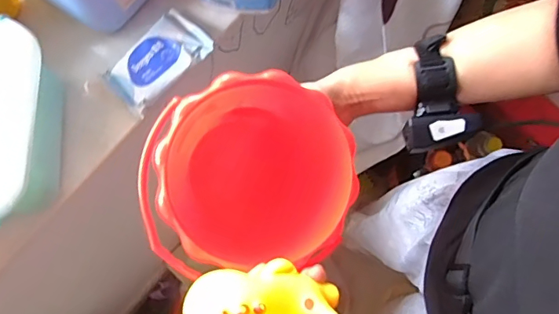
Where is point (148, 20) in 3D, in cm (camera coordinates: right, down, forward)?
(-16.9, -17.7, 59.4)

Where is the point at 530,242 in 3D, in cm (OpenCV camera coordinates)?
(14.7, 5.0, 26.9)

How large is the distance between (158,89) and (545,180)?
41.4 cm

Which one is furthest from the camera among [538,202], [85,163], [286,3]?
[286,3]

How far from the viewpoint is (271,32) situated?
0.85 m

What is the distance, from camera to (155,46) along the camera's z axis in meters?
0.56

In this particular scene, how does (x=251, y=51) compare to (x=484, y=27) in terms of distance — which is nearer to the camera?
(x=484, y=27)

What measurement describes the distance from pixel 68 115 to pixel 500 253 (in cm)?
48.1

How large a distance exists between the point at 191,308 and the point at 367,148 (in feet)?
2.10

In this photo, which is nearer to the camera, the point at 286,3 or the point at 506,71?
the point at 506,71

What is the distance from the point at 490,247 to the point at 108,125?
0.43 m

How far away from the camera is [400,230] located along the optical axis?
685 mm

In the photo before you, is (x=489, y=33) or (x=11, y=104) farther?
(x=11, y=104)

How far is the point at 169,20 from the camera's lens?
1.877 feet

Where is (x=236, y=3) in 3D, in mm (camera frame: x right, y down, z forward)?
(-53, -190, 569)

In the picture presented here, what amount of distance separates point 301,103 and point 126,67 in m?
0.27

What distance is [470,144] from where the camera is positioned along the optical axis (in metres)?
1.17

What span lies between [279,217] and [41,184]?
0.873 ft

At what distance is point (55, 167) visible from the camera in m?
0.52

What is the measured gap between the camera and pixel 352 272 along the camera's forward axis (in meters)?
1.16

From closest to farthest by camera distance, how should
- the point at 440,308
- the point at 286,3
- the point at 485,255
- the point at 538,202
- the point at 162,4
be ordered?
the point at 538,202, the point at 485,255, the point at 440,308, the point at 162,4, the point at 286,3

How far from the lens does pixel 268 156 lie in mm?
458

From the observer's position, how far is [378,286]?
45.12 inches
